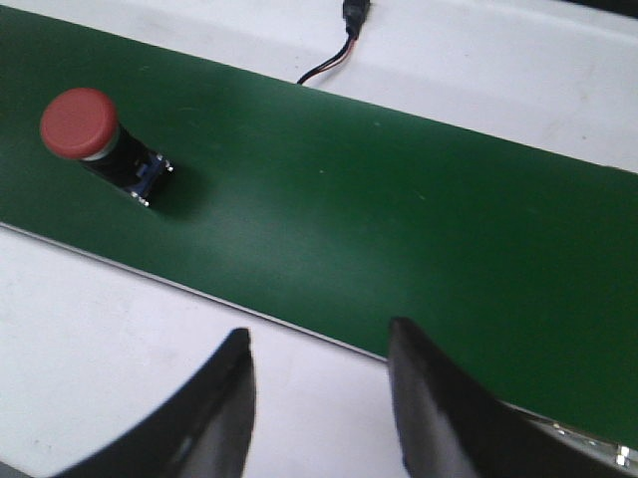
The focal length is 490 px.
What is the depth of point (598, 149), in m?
0.367
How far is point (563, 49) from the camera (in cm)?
39.4
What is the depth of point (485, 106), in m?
0.384
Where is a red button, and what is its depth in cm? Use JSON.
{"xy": [78, 124], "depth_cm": 24.3}
